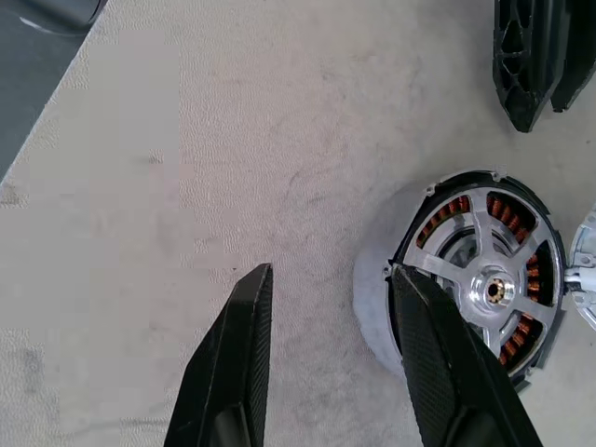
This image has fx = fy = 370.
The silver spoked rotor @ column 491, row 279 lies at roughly 137 mm from the camera.
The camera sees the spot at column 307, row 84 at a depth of 156 mm.
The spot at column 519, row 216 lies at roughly 150 mm from the camera.
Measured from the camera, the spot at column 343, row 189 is 158 mm away.
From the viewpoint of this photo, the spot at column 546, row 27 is 144 mm away.
